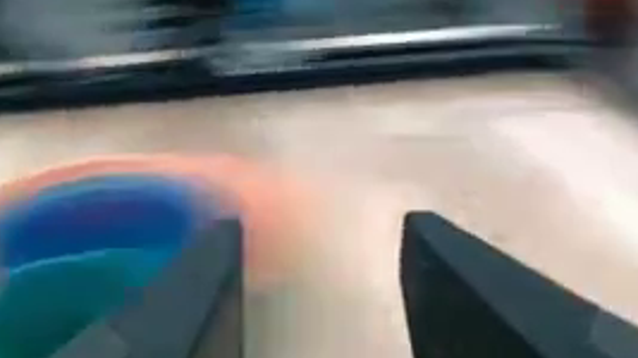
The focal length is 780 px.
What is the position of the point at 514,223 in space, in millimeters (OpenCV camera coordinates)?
(122, 27, 502)

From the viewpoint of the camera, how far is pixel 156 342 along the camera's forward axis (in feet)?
0.22

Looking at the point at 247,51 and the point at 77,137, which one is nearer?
the point at 77,137

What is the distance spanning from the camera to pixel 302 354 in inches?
14.84

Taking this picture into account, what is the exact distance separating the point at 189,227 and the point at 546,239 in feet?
0.72

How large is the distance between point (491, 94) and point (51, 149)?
0.40 metres

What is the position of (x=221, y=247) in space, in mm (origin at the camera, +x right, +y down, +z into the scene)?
(-12, 8, 91)

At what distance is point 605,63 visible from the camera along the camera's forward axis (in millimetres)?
764

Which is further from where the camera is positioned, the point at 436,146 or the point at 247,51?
the point at 247,51

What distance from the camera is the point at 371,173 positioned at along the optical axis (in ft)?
1.88

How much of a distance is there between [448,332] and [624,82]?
697mm

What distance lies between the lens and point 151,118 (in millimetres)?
682

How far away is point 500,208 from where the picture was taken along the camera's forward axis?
0.52 metres

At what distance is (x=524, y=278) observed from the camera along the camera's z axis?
8.7cm

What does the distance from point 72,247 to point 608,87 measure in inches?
21.34

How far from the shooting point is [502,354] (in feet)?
0.25

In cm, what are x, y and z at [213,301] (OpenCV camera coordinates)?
(-1.0, 1.2, 7.6)

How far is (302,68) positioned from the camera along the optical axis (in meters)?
0.76

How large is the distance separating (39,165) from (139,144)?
8.1 centimetres

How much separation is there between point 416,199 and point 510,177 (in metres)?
0.08
